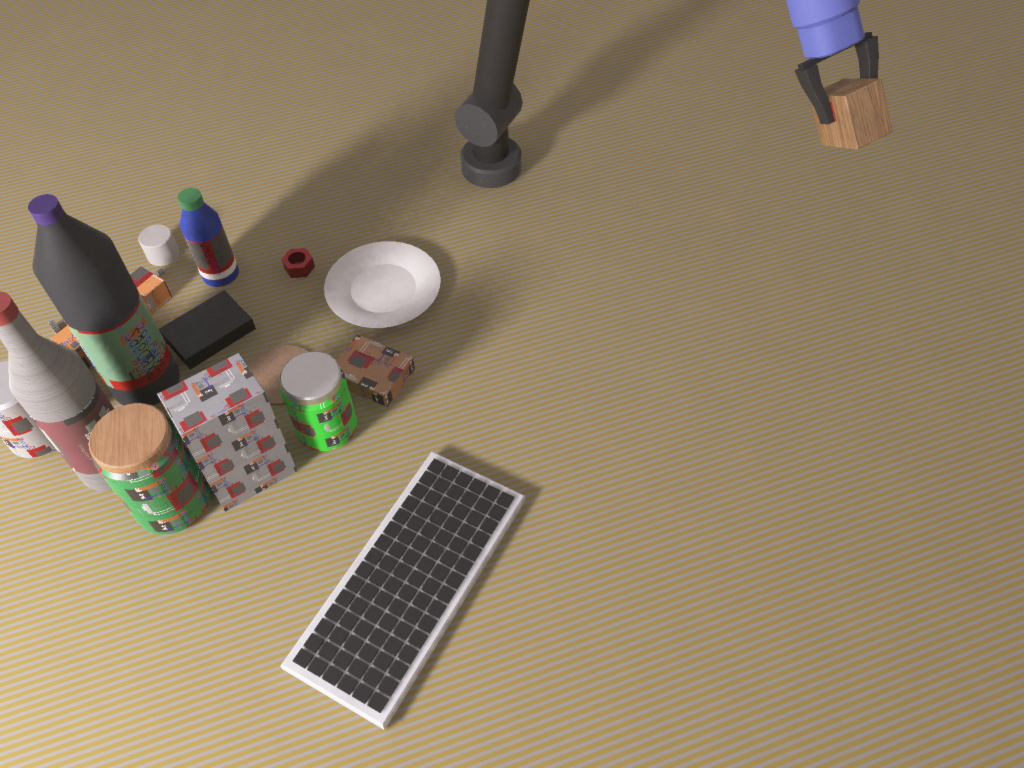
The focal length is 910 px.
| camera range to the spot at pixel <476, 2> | 170.0 centimeters |
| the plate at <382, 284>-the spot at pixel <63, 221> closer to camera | The spot at pixel <63, 221> |
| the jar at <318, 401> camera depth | 104.4 centimeters |
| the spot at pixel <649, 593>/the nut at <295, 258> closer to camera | The spot at pixel <649, 593> |
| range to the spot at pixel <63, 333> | 119.9 centimeters |
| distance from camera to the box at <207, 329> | 121.6 centimeters |
